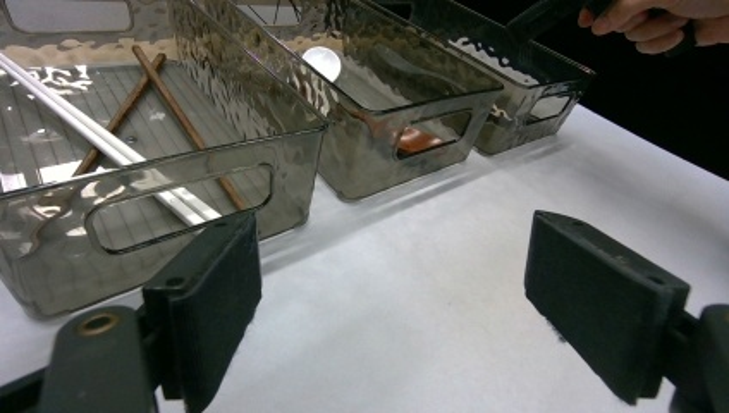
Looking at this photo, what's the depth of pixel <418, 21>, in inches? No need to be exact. 22 inches
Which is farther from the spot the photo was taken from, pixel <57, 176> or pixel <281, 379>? pixel <57, 176>
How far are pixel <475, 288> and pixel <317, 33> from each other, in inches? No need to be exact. 15 inches
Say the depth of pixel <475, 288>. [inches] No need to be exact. 10 inches
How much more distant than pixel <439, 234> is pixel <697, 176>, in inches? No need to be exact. 7 inches
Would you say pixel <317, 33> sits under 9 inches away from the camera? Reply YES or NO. NO
